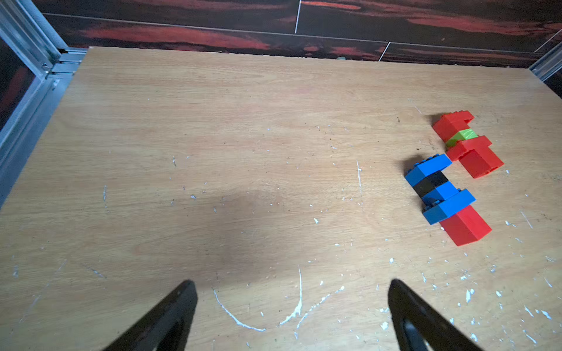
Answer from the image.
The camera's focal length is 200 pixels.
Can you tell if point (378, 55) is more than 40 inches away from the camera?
No.
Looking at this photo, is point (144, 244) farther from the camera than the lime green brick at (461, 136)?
No.
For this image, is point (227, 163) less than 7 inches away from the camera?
No.
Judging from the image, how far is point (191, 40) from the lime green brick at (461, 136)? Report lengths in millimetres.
523 millimetres.
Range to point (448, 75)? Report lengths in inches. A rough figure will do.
20 inches.
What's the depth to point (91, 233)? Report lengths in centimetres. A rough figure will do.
22 centimetres.
